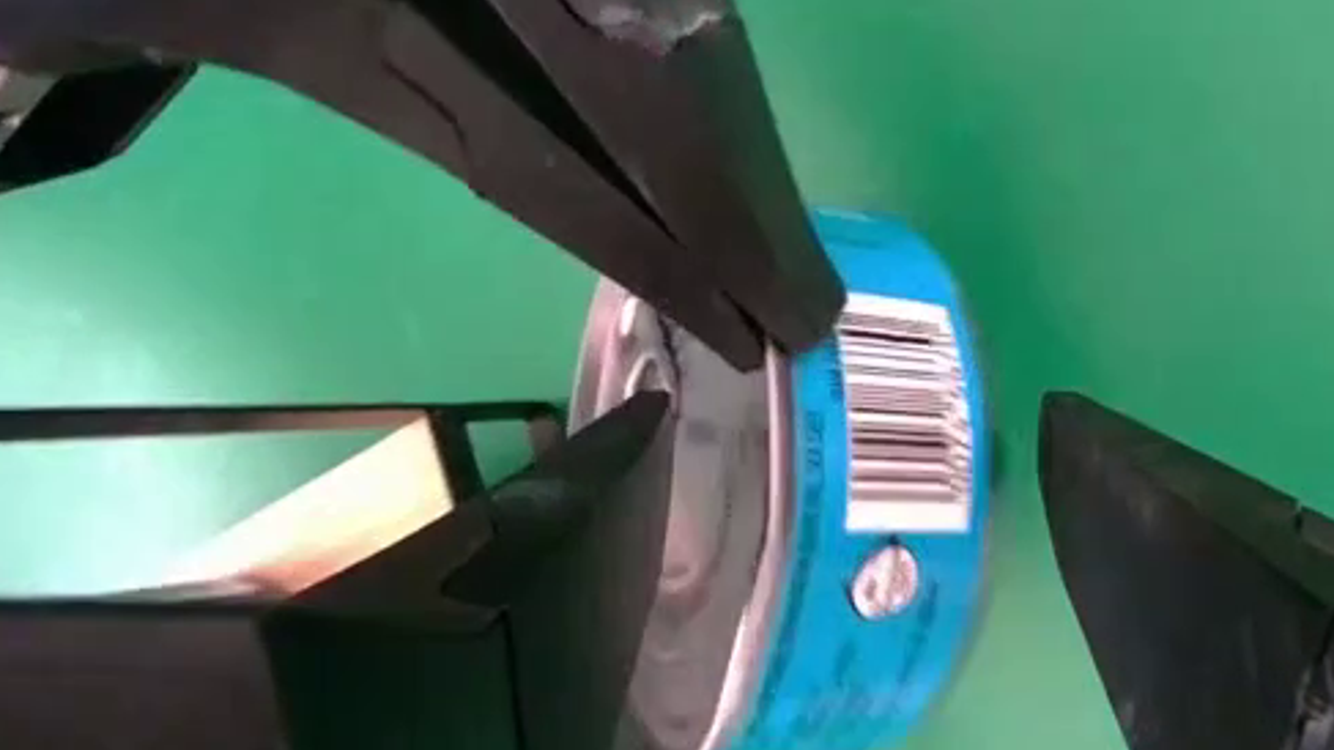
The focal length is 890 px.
1. On screen, relative to the blue-labelled tin near x=825, y=524, is the barcode up or down?
up
2. Does the barcode need to be pushed right or left to be horizontally centred in the photo?
left
